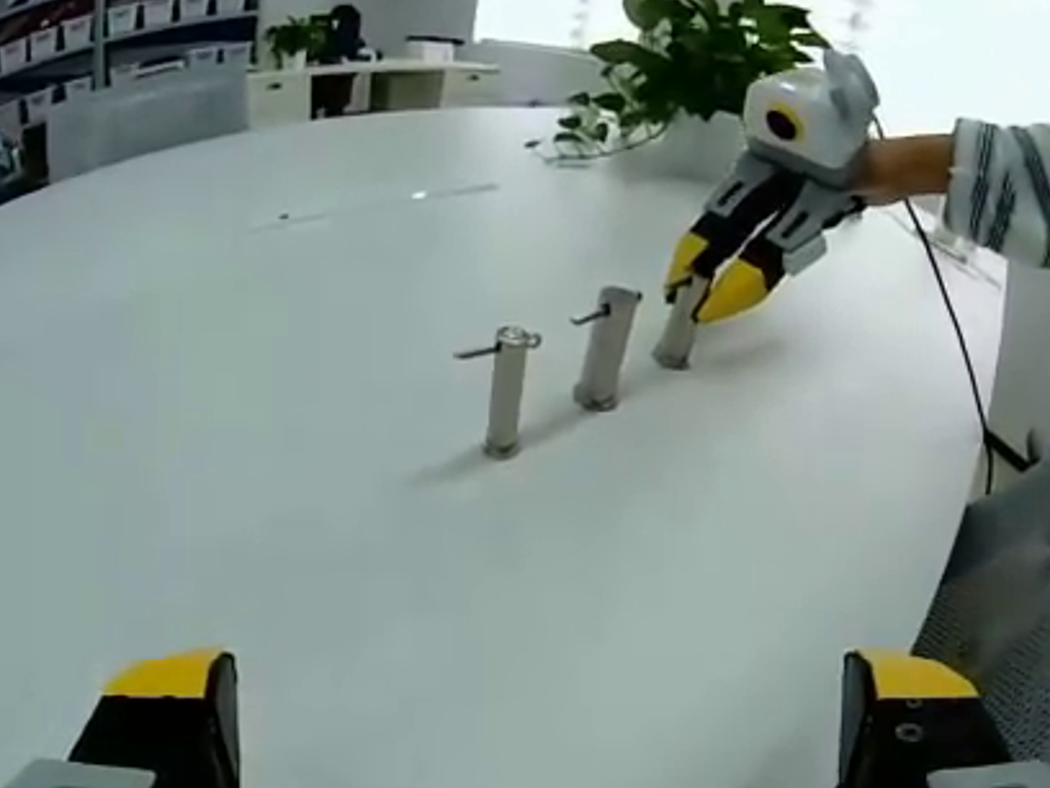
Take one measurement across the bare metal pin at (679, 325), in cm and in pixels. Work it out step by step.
Physical span ≈ 6.1 cm
Opposite edges: (668, 367), (693, 275)
Span in the image = √((693 - 668)² + (367 - 275)²) = 95 px
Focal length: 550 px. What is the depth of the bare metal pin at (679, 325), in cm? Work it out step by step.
Distance = focal length × physical span / span in the image = 550 × 6.1 / 95 = 35.3 cm
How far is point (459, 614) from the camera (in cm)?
19.3
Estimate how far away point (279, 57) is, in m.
2.440
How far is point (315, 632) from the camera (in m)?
0.178
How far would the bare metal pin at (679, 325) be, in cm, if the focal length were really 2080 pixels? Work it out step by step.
Distance = focal length × physical span / span in the image = 2080 × 6.1 / 95 = 133.6 cm
